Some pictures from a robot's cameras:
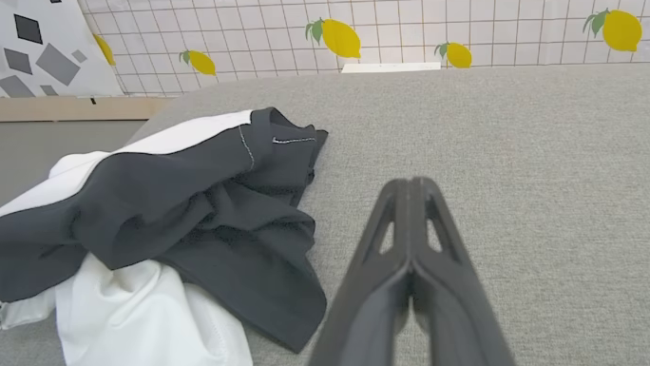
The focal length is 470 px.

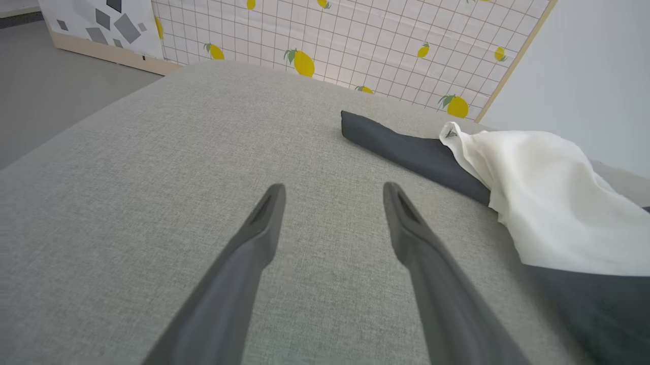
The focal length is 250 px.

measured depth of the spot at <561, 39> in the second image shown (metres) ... 0.752
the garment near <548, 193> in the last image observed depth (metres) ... 0.208
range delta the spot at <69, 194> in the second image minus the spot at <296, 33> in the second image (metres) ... -0.656
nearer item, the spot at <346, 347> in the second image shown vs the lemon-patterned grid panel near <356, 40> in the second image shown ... spot at <346, 347> in the second image shown
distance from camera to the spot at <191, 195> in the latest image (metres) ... 0.197
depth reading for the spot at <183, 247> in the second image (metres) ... 0.167
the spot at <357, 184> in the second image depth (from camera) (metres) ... 0.232
